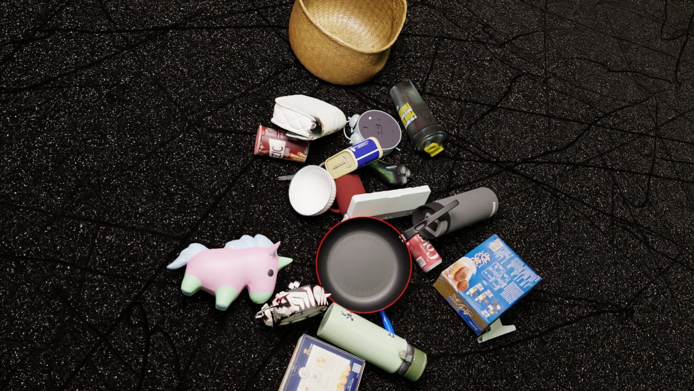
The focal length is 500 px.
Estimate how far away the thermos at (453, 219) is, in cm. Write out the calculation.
Opposite edges: (413, 223), (495, 193)
True size across the view: about 21.5 cm
Size in the image = sqrt((495 - 413)^2 + (223 - 193)^2) = 87 px
Distance from the camera = focal length * true size / size in the image = 500 * 21.5 / 87 = 123.6 cm
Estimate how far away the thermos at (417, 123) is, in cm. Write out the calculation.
Opposite edges: (399, 82), (436, 154)
True size across the view: about 22.2 cm
Size in the image = sqrt((436 - 399)^2 + (154 - 82)^2) = 81 px
Distance from the camera = focal length * true size / size in the image = 500 * 22.2 / 81 = 137.0 cm
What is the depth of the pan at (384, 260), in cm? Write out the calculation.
Opposite edges: (321, 285), (458, 202)
True size across the view: about 35.8 cm
Size in the image = sqrt((458 - 321)^2 + (285 - 202)^2) = 160 px
Distance from the camera = focal length * true size / size in the image = 500 * 35.8 / 160 = 111.9 cm
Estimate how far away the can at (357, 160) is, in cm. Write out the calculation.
Opposite edges: (327, 170), (380, 145)
True size across the view: about 14.3 cm
Size in the image = sqrt((380 - 327)^2 + (170 - 145)^2) = 59 px
Distance from the camera = focal length * true size / size in the image = 500 * 14.3 / 59 = 121.2 cm
